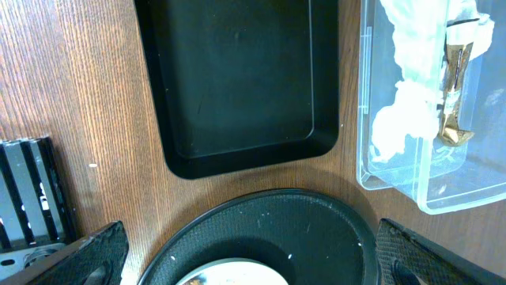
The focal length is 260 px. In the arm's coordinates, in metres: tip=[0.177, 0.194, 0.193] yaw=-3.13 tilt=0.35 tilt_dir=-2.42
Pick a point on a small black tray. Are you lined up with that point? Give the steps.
Small black tray: pixel (241, 55)
Going straight down, the gripper lands at: (205, 131)
Gap right in the image ≈ 0.041 m
Gap up in the image ≈ 0.083 m
Image right, in the arm's axes = (cos(yaw), sin(yaw)) = (cos(-3.13), sin(-3.13)) = (-1.000, -0.012)
Image up, in the arm's axes = (-sin(yaw), cos(yaw)) = (0.012, -1.000)
Move = gap right × image right + gap up × image up = 0.041 × (-1.000, -0.012) + 0.083 × (0.012, -1.000) = (-0.040, -0.083) m
Target = tip + move = (0.177, 0.194) + (-0.040, -0.083) = (0.137, 0.111) m
Length of the move = √((-0.040)² + (-0.083)²) = 0.092 m
Lined up (within 0.02 m)? 0.092 ≥ 0.02, so no
